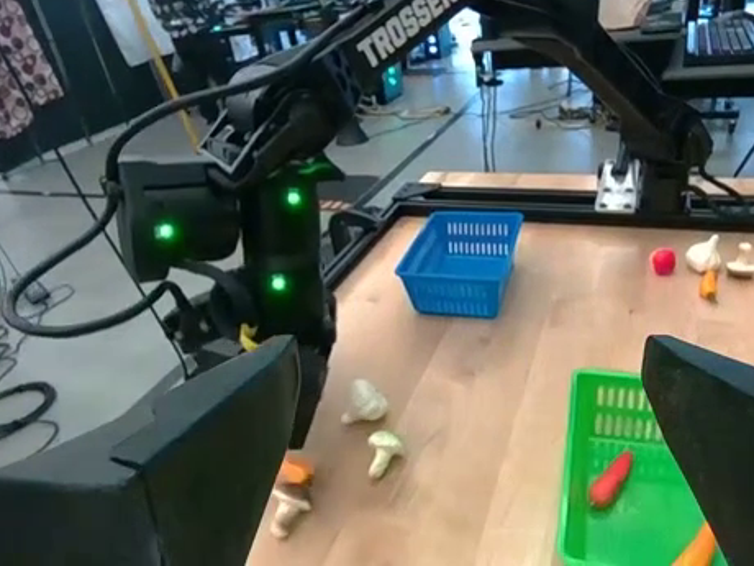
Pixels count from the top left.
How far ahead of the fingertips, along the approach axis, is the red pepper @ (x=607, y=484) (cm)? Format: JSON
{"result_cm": 19.4}
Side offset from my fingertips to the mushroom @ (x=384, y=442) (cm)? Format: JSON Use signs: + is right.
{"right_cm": -4.1}
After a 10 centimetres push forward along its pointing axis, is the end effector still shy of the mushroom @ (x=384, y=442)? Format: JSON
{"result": true}
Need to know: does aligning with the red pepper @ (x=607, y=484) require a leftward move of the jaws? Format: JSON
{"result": false}
